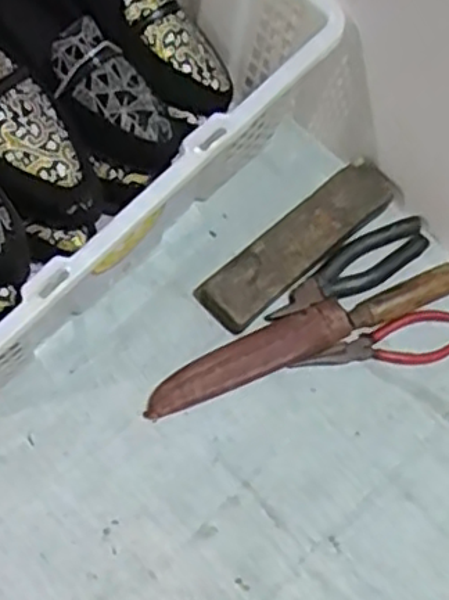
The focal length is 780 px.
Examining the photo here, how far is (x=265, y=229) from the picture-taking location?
0.763 meters

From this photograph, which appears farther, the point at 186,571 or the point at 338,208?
the point at 338,208

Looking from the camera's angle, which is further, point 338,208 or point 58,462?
point 338,208

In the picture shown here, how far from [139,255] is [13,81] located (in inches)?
7.56

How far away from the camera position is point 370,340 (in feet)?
2.385

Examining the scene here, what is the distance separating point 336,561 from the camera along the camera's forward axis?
2.151 ft

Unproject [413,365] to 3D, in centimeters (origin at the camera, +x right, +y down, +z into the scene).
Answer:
(17.2, 6.0, 72.5)

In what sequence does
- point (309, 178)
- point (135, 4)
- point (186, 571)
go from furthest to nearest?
point (309, 178), point (135, 4), point (186, 571)

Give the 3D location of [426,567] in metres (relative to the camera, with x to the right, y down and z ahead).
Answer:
(0.172, 0.229, 0.661)

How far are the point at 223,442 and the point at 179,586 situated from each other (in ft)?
0.426

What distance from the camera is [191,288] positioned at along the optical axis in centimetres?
73.9

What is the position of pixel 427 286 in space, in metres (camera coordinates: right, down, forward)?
(0.182, -0.011, 0.724)

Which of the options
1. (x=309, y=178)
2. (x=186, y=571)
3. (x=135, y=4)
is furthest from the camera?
(x=309, y=178)

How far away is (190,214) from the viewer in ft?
2.497

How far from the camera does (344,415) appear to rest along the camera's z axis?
0.702 m

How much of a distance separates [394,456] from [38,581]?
328 millimetres

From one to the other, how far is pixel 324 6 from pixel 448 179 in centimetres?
20.0

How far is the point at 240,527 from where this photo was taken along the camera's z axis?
65.8 centimetres

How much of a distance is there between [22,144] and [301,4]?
0.254 metres

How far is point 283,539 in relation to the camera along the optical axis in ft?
2.155

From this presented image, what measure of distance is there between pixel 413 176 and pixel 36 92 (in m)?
0.352

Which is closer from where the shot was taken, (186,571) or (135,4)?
(186,571)

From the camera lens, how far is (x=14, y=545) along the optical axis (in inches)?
25.03
